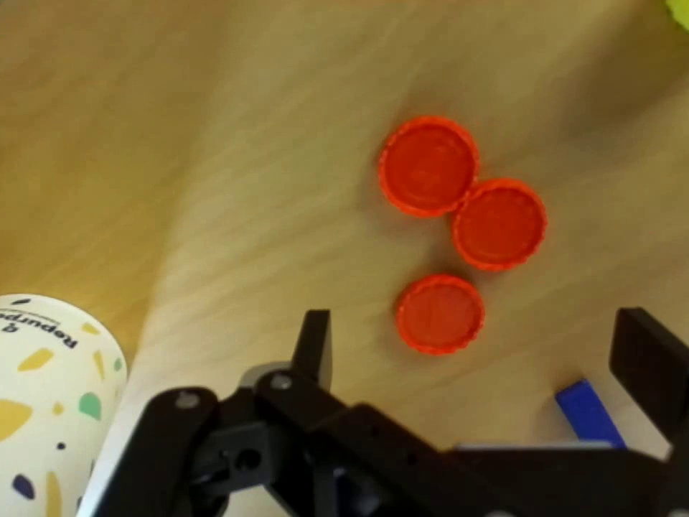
Prompt: With fingers that open to 2 centimeters, is the orange-red chip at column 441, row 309 narrow enough for the gripper to close around it?
1. Yes
2. No
Response: 2. No

Prompt: Is the white paper cup on the right-hand or left-hand side of the orange-red chip in this picture?
1. right
2. left
Response: 2. left

